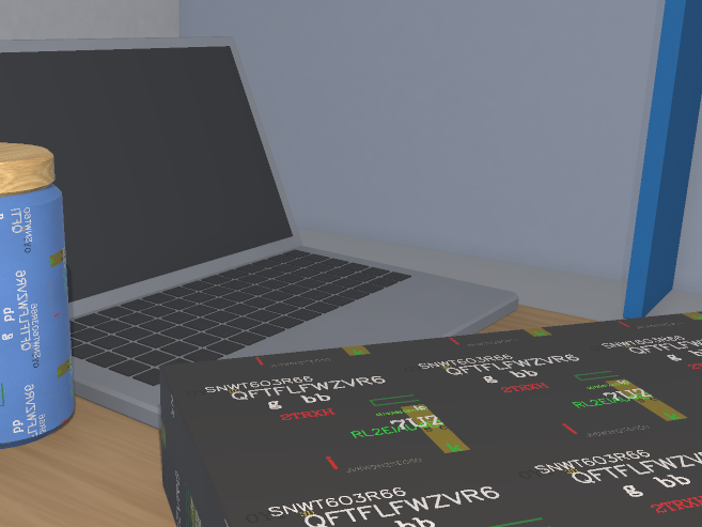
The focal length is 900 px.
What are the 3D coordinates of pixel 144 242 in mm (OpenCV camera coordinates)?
(-144, -15, 622)

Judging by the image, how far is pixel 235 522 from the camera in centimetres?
26.4

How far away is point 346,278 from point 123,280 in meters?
0.16

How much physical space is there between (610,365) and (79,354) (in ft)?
0.94

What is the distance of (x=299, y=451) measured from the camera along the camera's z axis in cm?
30.8

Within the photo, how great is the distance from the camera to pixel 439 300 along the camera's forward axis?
0.62m

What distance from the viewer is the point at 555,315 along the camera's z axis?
639mm

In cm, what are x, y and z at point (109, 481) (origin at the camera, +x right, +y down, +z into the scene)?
(-10.8, 9.7, 39.5)

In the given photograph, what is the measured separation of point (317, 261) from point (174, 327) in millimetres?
181

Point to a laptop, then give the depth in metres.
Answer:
(169, 208), 0.647 metres

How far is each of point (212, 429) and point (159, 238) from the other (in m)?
0.33

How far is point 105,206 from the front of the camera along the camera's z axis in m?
0.60

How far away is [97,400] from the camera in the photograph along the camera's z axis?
0.47 meters

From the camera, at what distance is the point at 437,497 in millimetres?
282

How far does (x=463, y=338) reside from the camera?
421 mm
